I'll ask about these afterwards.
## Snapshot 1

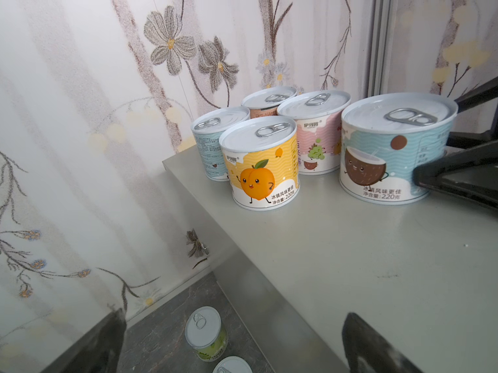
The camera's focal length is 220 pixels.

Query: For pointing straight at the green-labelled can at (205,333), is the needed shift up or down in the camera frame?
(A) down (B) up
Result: (A)
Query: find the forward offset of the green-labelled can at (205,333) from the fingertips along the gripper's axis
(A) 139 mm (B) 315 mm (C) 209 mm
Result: (C)
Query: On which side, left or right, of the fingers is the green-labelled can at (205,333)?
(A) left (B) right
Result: (A)
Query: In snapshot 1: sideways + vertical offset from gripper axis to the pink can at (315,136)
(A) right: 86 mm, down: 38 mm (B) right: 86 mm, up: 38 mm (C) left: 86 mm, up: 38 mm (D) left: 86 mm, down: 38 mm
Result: (B)
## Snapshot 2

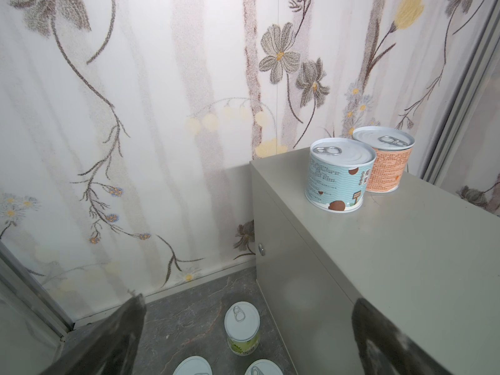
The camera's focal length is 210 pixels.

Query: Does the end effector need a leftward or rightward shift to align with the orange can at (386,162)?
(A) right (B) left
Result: (A)
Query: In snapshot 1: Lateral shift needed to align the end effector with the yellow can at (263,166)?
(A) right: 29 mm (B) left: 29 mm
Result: (A)
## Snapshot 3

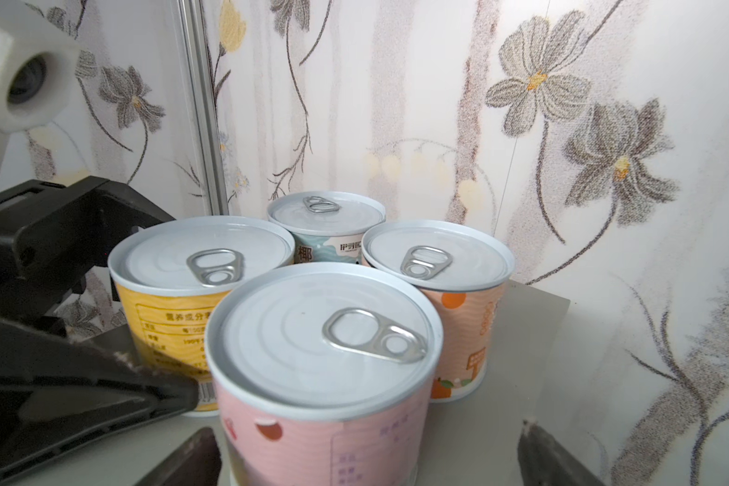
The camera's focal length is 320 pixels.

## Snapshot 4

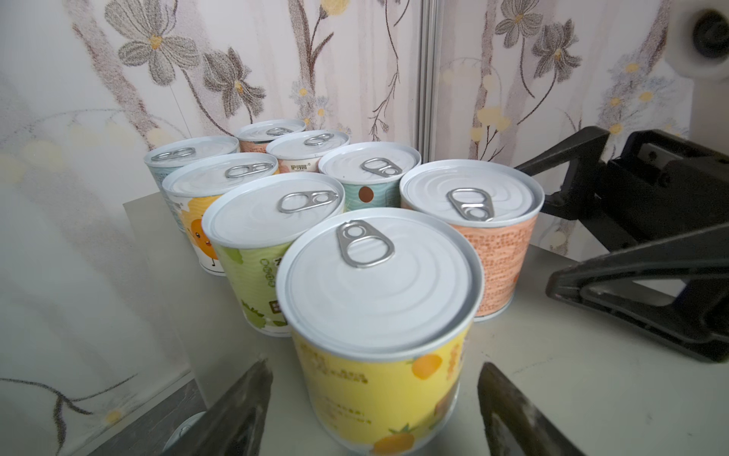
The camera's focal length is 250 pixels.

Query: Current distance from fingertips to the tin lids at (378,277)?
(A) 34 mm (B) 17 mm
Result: (A)
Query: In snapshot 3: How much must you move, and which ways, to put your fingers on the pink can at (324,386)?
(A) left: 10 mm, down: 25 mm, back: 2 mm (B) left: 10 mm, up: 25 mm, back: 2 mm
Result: (B)
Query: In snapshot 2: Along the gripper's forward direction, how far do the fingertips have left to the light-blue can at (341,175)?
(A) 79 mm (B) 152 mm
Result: (B)
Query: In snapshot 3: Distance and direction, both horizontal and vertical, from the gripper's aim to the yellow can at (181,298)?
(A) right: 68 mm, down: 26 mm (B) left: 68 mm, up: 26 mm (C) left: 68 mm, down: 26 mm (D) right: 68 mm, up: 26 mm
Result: (B)
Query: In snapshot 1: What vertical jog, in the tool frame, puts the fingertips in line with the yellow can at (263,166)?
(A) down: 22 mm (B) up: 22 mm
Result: (B)
